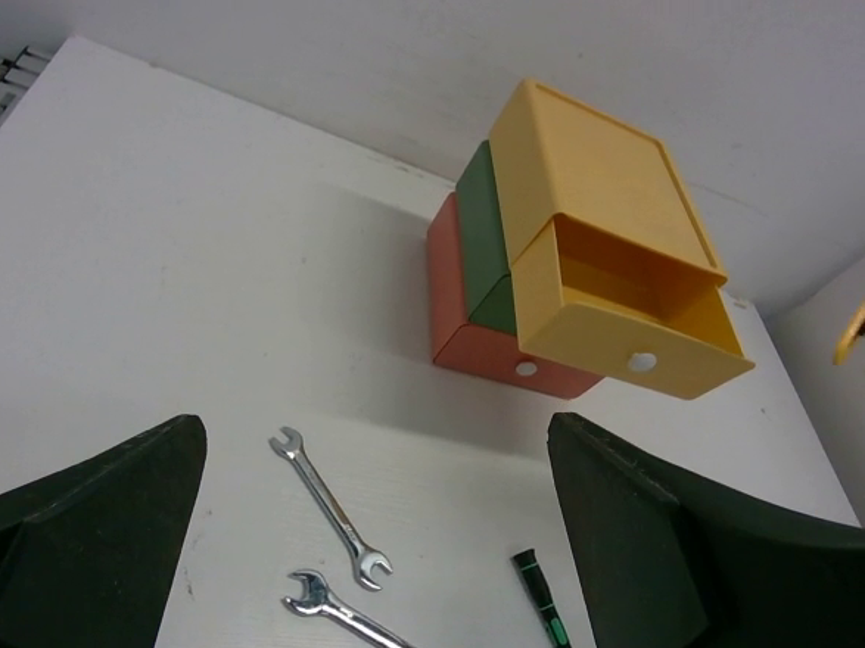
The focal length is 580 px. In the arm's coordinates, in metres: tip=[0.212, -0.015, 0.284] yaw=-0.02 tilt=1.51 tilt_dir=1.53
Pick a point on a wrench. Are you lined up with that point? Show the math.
Wrench: at (366, 558)
Spot straight below the gripper: (204, 630)
Gap right in the image: about 0.111 m
Gap up in the image: about 0.059 m
Image right, in the arm's axes = (cos(yaw), sin(yaw)) = (cos(-0.02), sin(-0.02)) = (1.000, -0.020)
Image up, in the arm's axes = (-sin(yaw), cos(yaw)) = (0.020, 1.000)
Move = gap right * image right + gap up * image up = 0.111 * (1.000, -0.020) + 0.059 * (0.020, 1.000) = (0.112, 0.057) m
Target = tip + move = (0.212, -0.015) + (0.112, 0.057) = (0.324, 0.042) m
Distance to move = sqrt(0.112^2 + 0.057^2) = 0.126 m
Lined up (within 0.02 m)? 0.126 >= 0.02, so no
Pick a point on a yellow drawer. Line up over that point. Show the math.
Yellow drawer: at (591, 286)
Spot straight below the gripper: (204, 630)
Gap right in the image: about 0.251 m
Gap up in the image: about 0.264 m
Image right, in the arm's axes = (cos(yaw), sin(yaw)) = (cos(-0.02), sin(-0.02)) = (1.000, -0.020)
Image up, in the arm's axes = (-sin(yaw), cos(yaw)) = (0.020, 1.000)
Move = gap right * image right + gap up * image up = 0.251 * (1.000, -0.020) + 0.264 * (0.020, 1.000) = (0.256, 0.259) m
Target = tip + move = (0.212, -0.015) + (0.256, 0.259) = (0.468, 0.244) m
Distance to move = sqrt(0.256^2 + 0.259^2) = 0.364 m
Already lined up (within 0.02 m)? 0.364 >= 0.02, so no
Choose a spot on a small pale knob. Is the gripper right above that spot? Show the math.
Small pale knob: at (644, 361)
Spot straight below the gripper: (204, 630)
Gap right in the image: about 0.271 m
Gap up in the image: about 0.182 m
Image right, in the arm's axes = (cos(yaw), sin(yaw)) = (cos(-0.02), sin(-0.02)) = (1.000, -0.020)
Image up, in the arm's axes = (-sin(yaw), cos(yaw)) = (0.020, 1.000)
Move = gap right * image right + gap up * image up = 0.271 * (1.000, -0.020) + 0.182 * (0.020, 1.000) = (0.275, 0.177) m
Target = tip + move = (0.212, -0.015) + (0.275, 0.177) = (0.487, 0.162) m
Distance to move = sqrt(0.275^2 + 0.177^2) = 0.327 m
Lined up (within 0.02 m)? 0.327 >= 0.02, so no
